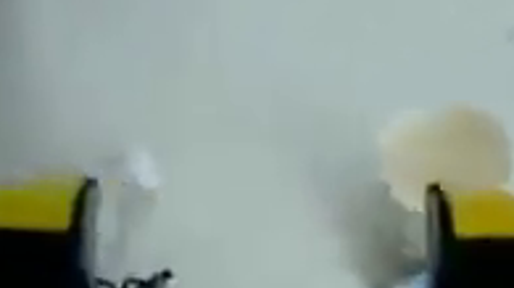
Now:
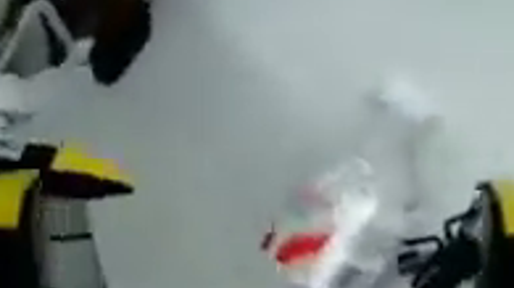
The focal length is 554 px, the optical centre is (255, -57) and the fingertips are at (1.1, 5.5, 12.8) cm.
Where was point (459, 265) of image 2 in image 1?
out of view
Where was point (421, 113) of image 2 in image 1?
[146, 186]
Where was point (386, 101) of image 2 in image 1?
[123, 154]
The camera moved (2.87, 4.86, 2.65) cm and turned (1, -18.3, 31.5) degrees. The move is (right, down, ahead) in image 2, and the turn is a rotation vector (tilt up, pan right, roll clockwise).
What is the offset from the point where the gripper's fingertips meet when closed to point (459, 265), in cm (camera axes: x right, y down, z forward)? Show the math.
Same point in image 1: out of view, so can't triangulate
Depth by eye ≈ 20.4 cm
Right of the camera ≈ 9.1 cm
Down from the camera ≈ 14.3 cm
Offset = (right, down, depth) - fingertips = (9.1, 14.3, 20.4) - (1.1, 5.5, 12.8) = (8.0, 8.8, 7.6) cm
If I closed now, would that point be between the fingertips? no
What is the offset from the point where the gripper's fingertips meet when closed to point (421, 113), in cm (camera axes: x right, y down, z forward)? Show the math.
Same point in image 1: (146, 186)
Lens distortion: too large to triangulate
Depth by eye ≈ 26.2 cm
Right of the camera ≈ 8.4 cm
Down from the camera ≈ 8.6 cm
Offset = (right, down, depth) - fingertips = (8.4, 8.6, 26.2) - (1.1, 5.5, 12.8) = (7.3, 3.1, 13.4) cm
If I closed now, would that point be between the fingertips? no
